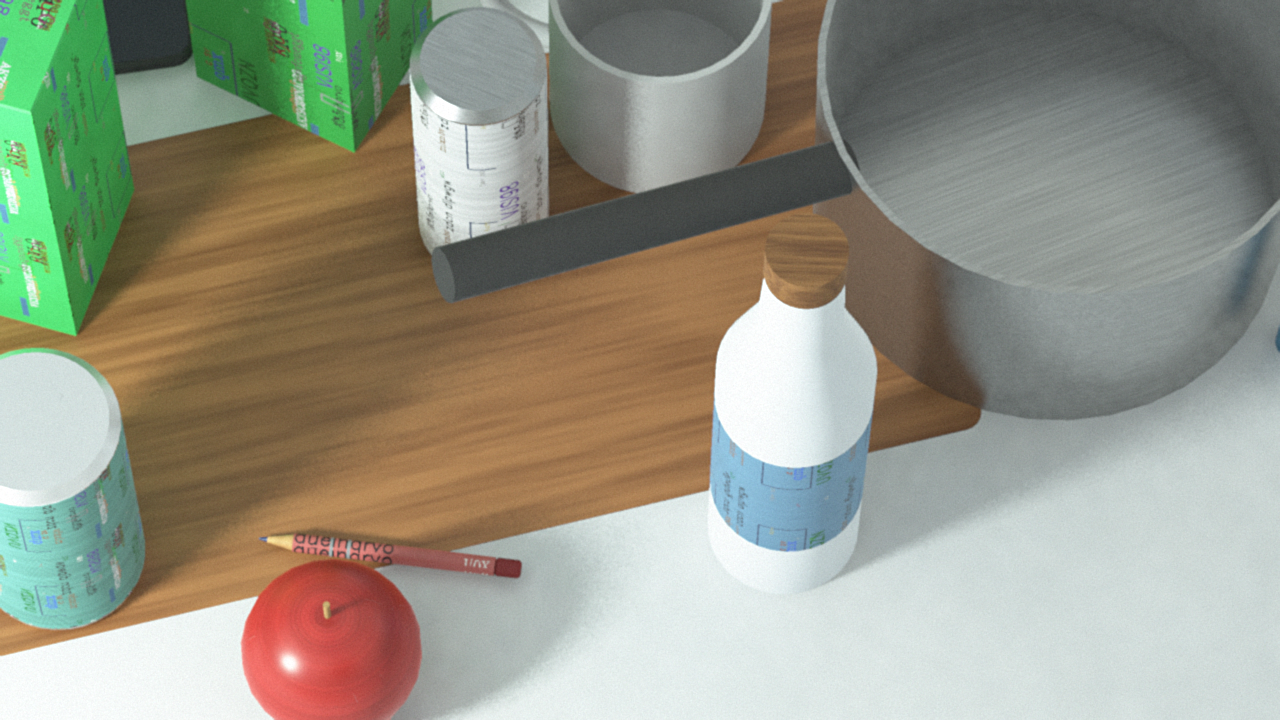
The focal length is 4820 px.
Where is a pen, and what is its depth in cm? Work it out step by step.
Position in the image: (398, 555)
Endpoints: (259, 538), (521, 569)
Apparent span = √((521 − 259)² + (569 − 538)²) = 264 px
Actual span ≈ 10.5 cm
Depth = focal length × actual span ÷ apparent span = 4820 × 10.5 ÷ 264 = 191.7 cm
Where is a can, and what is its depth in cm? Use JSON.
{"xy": [64, 493], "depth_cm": 179.2}
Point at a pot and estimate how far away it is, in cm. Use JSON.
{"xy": [1004, 188], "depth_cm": 198.8}
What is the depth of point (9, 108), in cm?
179.7
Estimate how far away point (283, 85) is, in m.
1.977
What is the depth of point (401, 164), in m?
1.995
